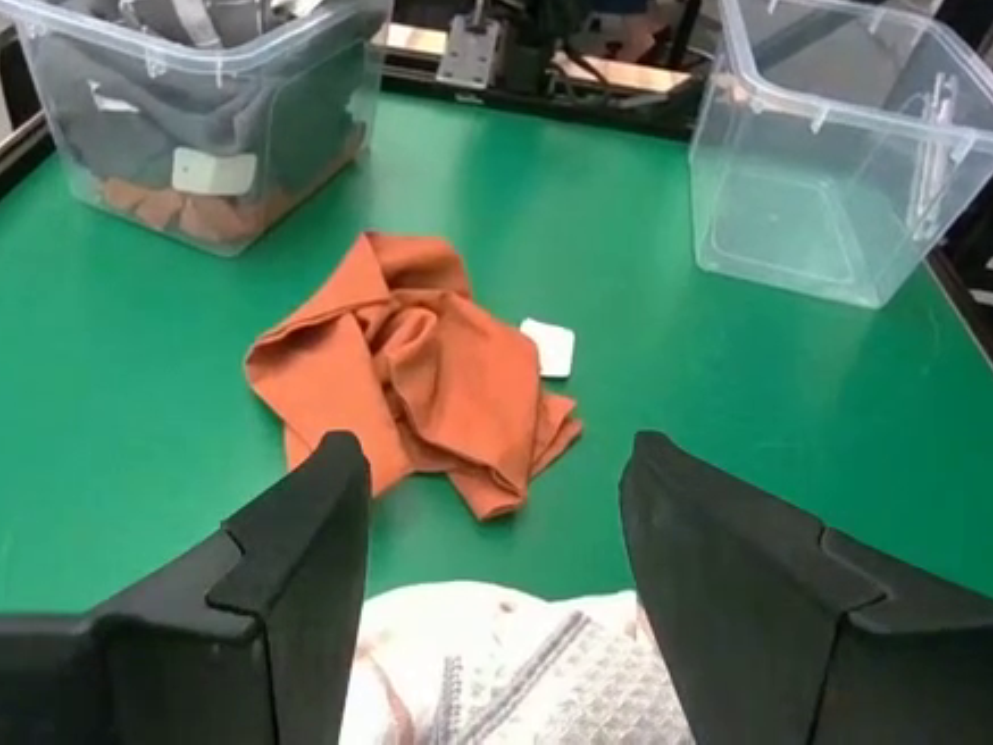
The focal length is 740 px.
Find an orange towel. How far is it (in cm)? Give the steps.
Location: (389, 362)
Edges: (312, 299), (521, 504)
Size in pixels = √((521 − 312)² + (504 − 299)²) = 293 px
True size ≈ 16.7 cm
Distance from the camera = focal length × true size / size in pixels = 740 × 16.7 / 293 = 42.2 cm
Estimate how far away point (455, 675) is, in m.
0.248
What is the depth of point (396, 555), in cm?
35.7
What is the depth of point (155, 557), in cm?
34.2
